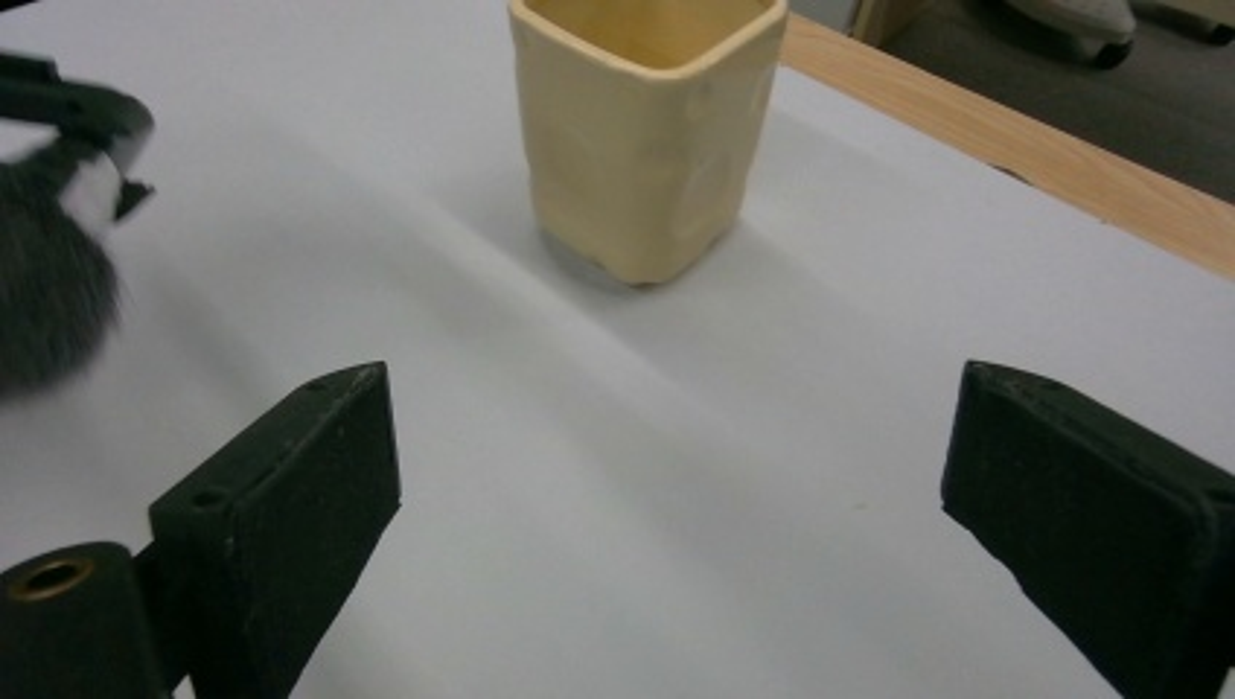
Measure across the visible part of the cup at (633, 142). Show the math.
True size ≈ 9.7 cm
Endpoints: (525, 142), (758, 142)
Size in pixels = 758 − 525 = 233 px
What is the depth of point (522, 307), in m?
0.29
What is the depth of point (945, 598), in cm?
22.0
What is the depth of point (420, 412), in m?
0.26
